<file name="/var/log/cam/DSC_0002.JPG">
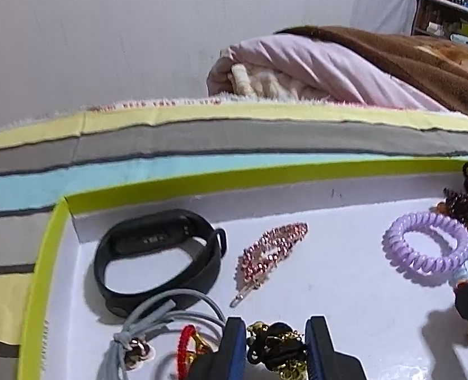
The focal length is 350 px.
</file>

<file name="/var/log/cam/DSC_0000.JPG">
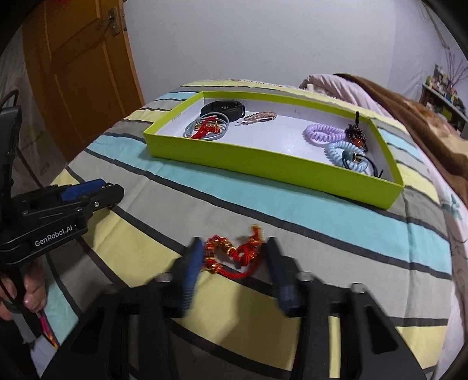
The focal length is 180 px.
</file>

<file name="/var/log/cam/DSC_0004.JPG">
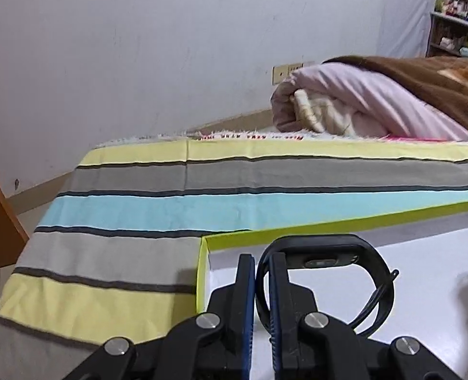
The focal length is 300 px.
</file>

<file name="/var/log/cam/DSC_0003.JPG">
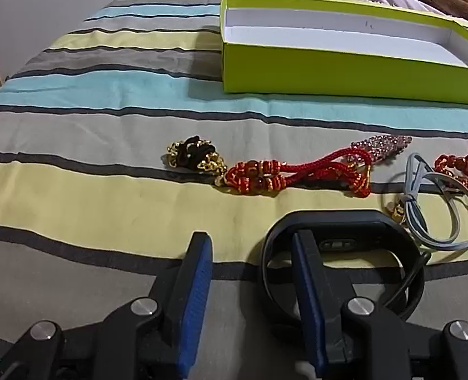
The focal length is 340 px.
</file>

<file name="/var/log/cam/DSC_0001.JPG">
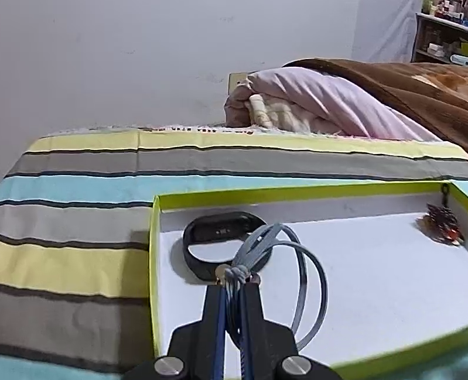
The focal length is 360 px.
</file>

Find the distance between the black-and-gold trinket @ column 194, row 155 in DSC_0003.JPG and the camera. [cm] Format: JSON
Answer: {"value_cm": 16}
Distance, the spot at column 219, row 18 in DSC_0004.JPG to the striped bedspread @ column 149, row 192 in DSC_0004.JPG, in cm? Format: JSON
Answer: {"value_cm": 103}
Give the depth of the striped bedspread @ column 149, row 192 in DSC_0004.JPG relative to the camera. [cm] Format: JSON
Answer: {"value_cm": 28}
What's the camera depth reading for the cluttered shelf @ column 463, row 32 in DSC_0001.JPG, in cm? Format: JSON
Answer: {"value_cm": 193}
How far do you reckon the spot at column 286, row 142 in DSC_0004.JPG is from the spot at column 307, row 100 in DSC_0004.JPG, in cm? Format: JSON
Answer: {"value_cm": 31}
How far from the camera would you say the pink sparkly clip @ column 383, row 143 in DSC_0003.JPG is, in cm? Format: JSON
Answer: {"value_cm": 18}
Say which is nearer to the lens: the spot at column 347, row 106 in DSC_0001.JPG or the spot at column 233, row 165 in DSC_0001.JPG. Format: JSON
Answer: {"value": "spot at column 233, row 165 in DSC_0001.JPG"}
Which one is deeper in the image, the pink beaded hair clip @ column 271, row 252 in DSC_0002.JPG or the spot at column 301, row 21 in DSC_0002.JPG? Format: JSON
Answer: {"value": "spot at column 301, row 21 in DSC_0002.JPG"}
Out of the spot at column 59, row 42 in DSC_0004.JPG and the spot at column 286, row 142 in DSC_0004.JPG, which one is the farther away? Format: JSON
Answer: {"value": "spot at column 59, row 42 in DSC_0004.JPG"}
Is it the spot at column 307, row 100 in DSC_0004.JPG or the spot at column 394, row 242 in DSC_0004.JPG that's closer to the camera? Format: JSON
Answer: {"value": "spot at column 394, row 242 in DSC_0004.JPG"}
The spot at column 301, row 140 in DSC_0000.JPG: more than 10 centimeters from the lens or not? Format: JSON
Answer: {"value": true}
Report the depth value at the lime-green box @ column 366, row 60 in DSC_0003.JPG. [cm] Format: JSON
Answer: {"value_cm": 20}
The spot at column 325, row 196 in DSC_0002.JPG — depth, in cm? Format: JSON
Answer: {"value_cm": 20}
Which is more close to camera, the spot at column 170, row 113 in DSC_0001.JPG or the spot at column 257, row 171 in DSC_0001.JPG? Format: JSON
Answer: {"value": "spot at column 257, row 171 in DSC_0001.JPG"}
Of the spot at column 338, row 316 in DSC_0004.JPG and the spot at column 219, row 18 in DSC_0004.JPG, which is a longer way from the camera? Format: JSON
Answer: {"value": "spot at column 219, row 18 in DSC_0004.JPG"}
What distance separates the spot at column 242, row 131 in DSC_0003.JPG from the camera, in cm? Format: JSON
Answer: {"value_cm": 19}
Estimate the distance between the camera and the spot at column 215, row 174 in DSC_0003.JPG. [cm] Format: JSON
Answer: {"value_cm": 17}
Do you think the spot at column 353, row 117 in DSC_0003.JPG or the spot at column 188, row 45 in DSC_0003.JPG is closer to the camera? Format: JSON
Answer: {"value": "spot at column 353, row 117 in DSC_0003.JPG"}
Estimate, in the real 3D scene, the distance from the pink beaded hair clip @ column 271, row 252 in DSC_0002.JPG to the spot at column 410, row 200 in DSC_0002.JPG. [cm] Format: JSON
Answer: {"value_cm": 11}
